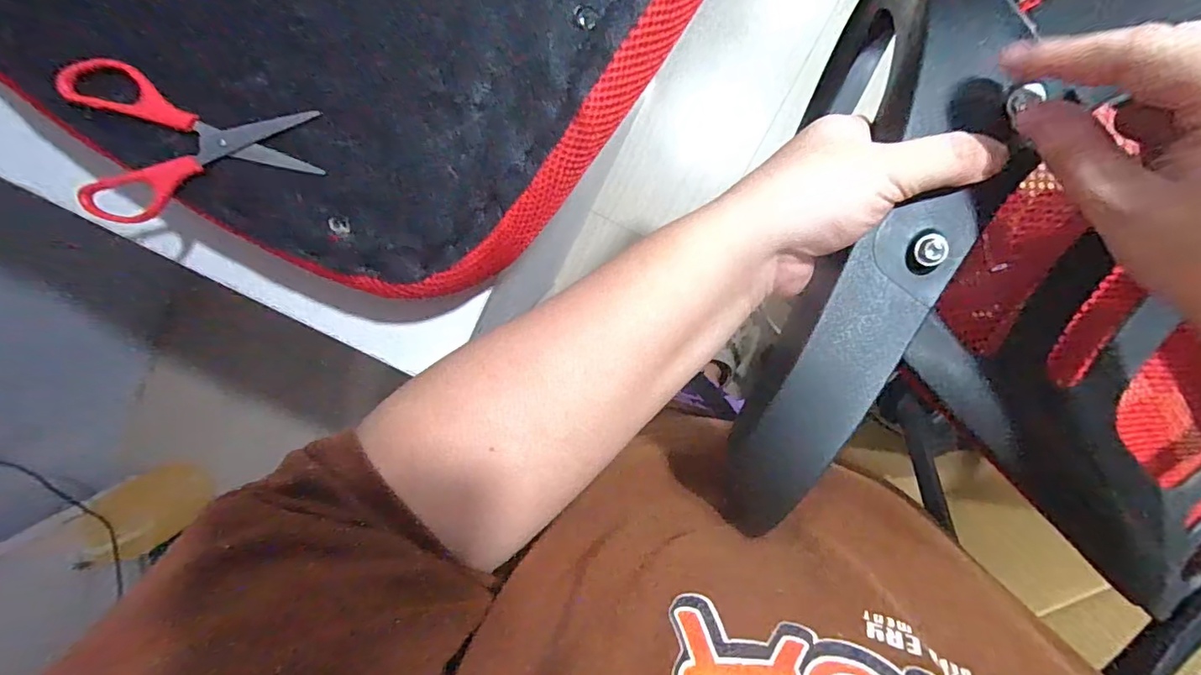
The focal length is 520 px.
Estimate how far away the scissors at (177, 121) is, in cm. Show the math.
Opposite edges: (55, 78), (323, 175)
Physical span across the view ≈ 17.1 cm
Span in pixels = sqrt((323 - 55)^2 + (175 - 78)^2) = 285 px
Depth = focal length * physical span / span in pixels = 520 * 17.1 / 285 = 31.2 cm
